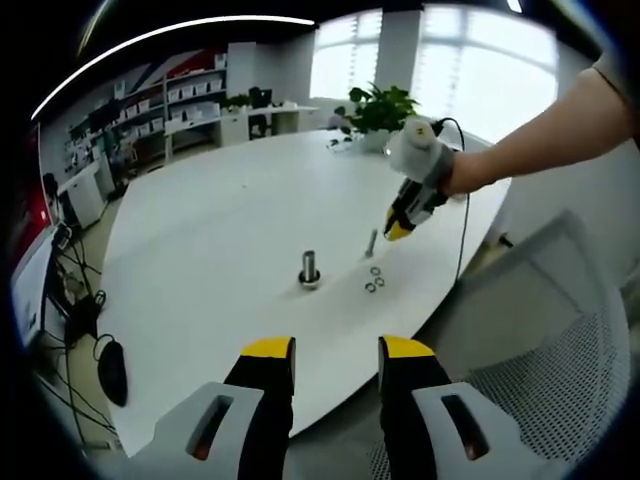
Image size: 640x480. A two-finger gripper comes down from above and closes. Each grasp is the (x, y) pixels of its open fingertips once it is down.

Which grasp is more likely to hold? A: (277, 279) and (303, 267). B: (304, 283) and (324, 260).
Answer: B

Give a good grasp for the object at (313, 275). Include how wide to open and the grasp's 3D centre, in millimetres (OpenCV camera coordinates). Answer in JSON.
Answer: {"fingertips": [[297, 274], [321, 263]], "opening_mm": 45, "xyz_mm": [-37, 39, 322]}

